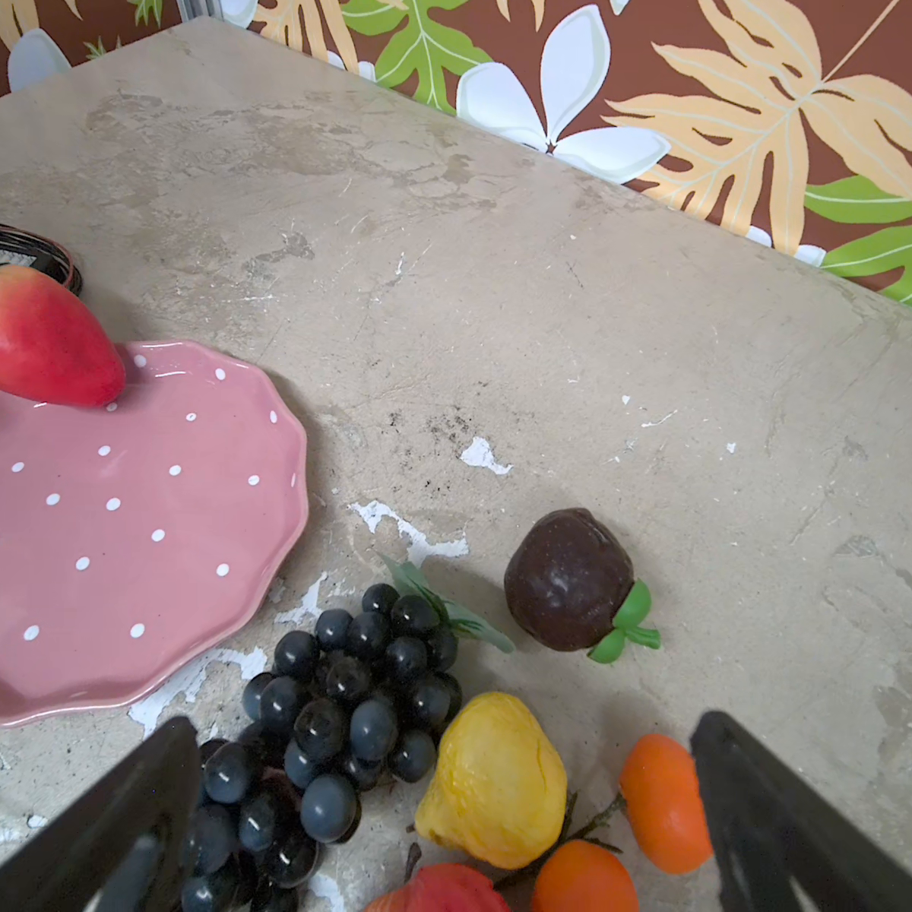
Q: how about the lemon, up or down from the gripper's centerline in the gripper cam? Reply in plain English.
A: For the fingers to point right at the lemon, the wrist-cam view says move down.
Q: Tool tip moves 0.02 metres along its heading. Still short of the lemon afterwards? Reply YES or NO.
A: YES.
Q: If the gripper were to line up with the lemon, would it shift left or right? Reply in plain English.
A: To center on the lemon, the arm must translate right.
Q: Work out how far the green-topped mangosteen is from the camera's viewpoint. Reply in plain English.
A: The green-topped mangosteen lies at roughly 0.218 metres from the camera.
